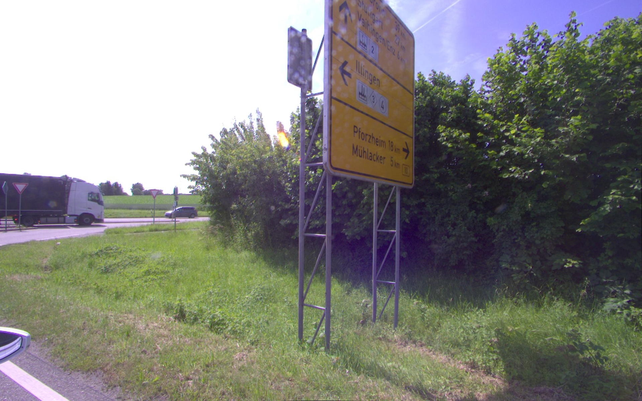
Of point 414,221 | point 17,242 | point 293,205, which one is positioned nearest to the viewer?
point 414,221

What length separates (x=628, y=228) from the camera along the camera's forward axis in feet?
16.8

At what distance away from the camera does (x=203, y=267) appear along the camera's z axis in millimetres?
8805

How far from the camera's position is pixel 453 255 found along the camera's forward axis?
22.2 ft

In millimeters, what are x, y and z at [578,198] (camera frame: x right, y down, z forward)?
(4473, -128, 5700)

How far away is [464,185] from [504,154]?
108 centimetres

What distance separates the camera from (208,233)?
47.1ft

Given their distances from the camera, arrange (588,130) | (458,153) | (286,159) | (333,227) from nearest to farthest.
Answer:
1. (588,130)
2. (458,153)
3. (333,227)
4. (286,159)

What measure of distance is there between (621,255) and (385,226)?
441 centimetres

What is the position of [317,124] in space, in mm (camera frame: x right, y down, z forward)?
(-45, -919, 3811)

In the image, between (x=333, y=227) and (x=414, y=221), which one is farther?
(x=333, y=227)

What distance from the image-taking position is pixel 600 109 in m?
5.76

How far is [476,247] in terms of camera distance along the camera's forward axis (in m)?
6.97

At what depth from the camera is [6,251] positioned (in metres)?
11.8

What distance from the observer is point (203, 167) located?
47.2 feet

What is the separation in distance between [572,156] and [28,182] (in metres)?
30.9

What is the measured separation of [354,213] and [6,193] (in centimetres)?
2998

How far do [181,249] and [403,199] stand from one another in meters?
8.16

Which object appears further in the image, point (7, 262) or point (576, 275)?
point (7, 262)

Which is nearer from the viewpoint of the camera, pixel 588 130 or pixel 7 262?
pixel 588 130

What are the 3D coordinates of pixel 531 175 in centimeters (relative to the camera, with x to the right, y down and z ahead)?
(393, -56, 613)

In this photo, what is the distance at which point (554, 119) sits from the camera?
6.58 m

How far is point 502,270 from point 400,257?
2048 mm
